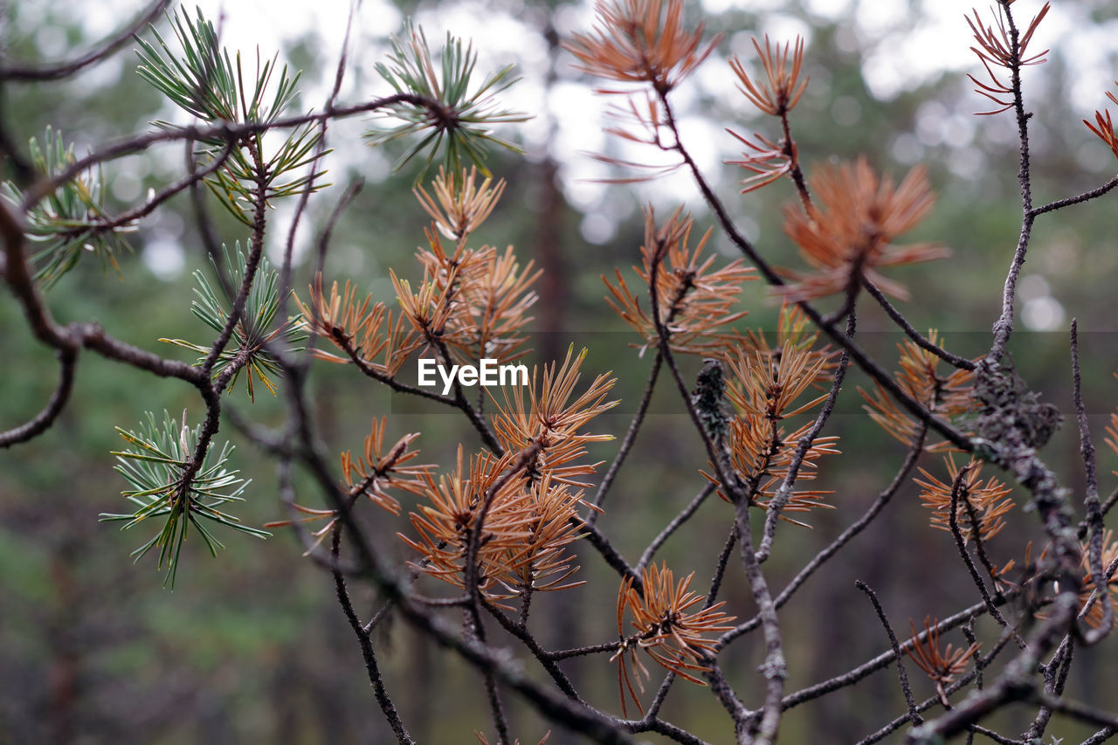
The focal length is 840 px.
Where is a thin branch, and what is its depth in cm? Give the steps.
Location: (216, 134)
Edge pixels: (24, 194), (440, 103)
Apparent size = √((440 − 24)² + (194 − 103)²) = 426 px
Real size ≈ 17.1 cm
Depth = focal length × real size / apparent size = 840 × 17.1 / 426 = 33.7 cm
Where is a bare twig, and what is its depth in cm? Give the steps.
Location: (895, 650)
Edge pixels: (859, 580), (921, 723)
Apparent size = √((921 − 859)² + (723 − 580)²) = 156 px
Real size ≈ 7.8 cm
Depth = focal length × real size / apparent size = 840 × 7.8 / 156 = 42.0 cm
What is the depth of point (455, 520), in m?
0.41
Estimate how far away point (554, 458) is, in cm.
46.8
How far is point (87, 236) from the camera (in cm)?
41.0
